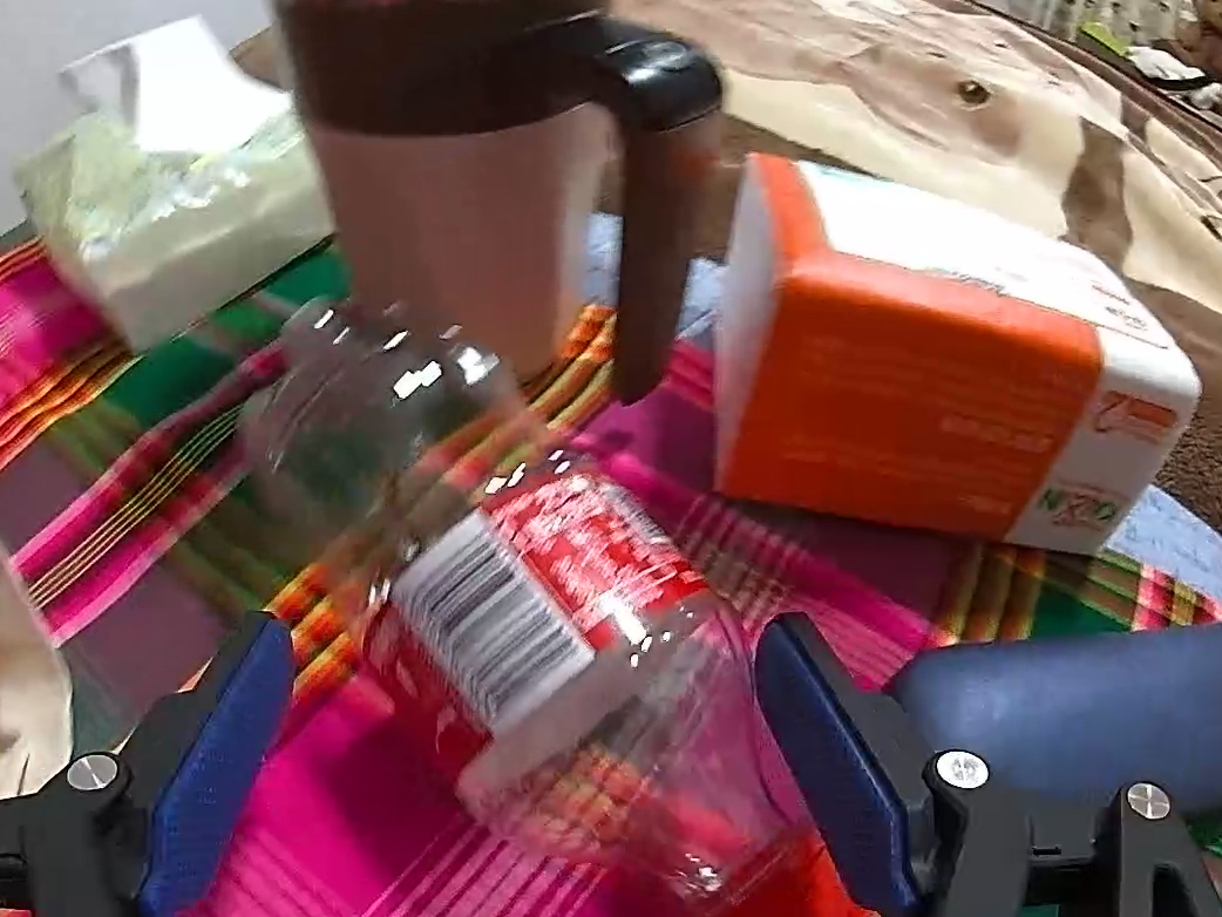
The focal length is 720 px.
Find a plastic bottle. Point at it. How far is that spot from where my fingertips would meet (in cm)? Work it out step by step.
Where the fingertips would meet: at (523, 639), depth ≈ 12.9 cm
Plastic bottle: at (570, 670), depth ≈ 10.5 cm
Ahead = object depth - fingertip depth = 10.5 - 12.9 = -2.4 cm
Right of the fingertips ≈ 0.7 cm
Down from the fingertips ≈ -0.2 cm
Distance = √(ahead² + right² + down²) = √((-2.4)² + 0.7² + (-0.2)²) = 2.5 cm
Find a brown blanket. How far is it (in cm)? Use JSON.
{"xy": [948, 109], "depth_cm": 58.5}
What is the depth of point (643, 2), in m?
0.712
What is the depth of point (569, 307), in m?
0.215
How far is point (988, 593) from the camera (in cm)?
17.1
